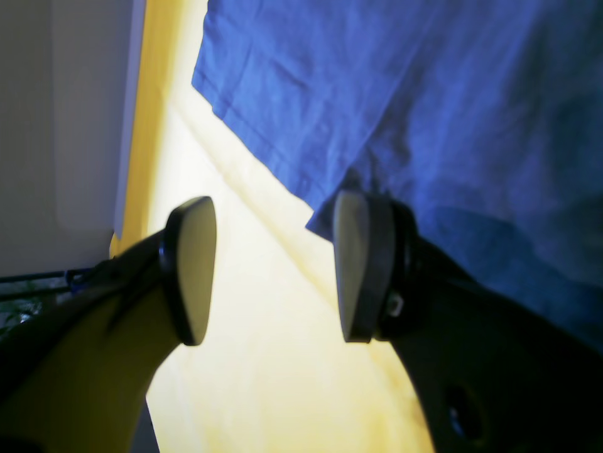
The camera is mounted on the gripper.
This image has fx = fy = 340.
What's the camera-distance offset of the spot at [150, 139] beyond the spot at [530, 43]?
roughly 12.9 inches

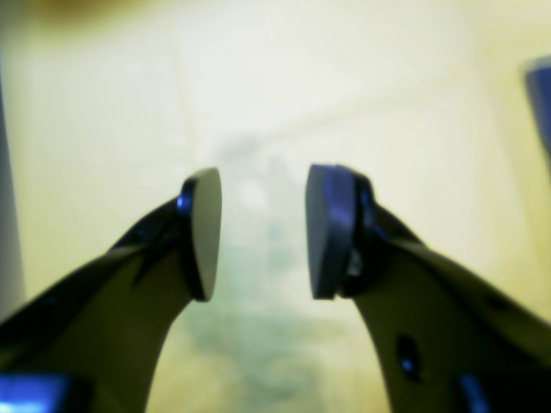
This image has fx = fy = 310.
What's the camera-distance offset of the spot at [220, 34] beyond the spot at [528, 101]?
roughly 2.5 inches

